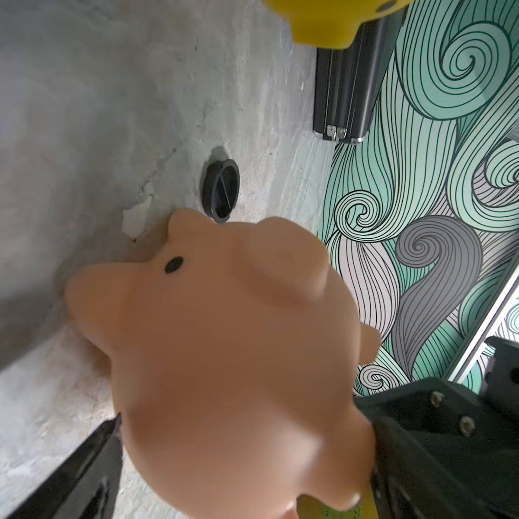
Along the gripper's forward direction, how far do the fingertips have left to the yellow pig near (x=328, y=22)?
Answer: The along-axis distance from the fingertips to the yellow pig near (x=328, y=22) works out to 8.7 centimeters.
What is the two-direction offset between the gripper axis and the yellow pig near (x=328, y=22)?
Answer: In the end effector's frame, pointing the fingers straight at the yellow pig near (x=328, y=22) calls for a shift of 3.5 centimeters to the right and 11.8 centimeters up.
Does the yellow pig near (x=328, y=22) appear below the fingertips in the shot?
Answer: No.
